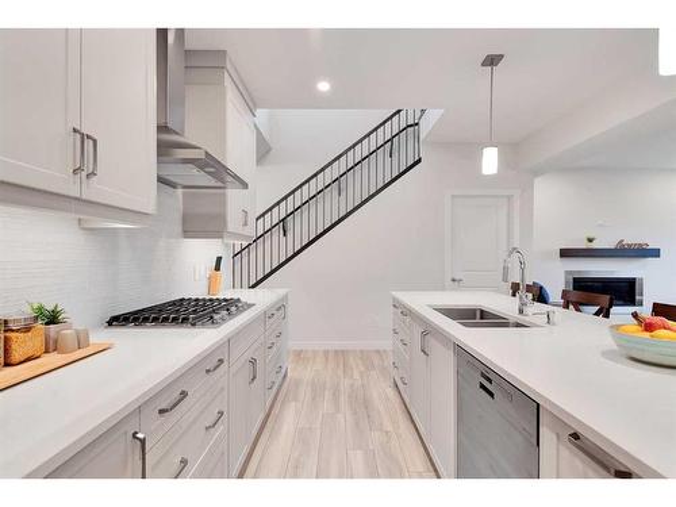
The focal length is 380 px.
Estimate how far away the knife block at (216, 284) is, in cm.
327.9
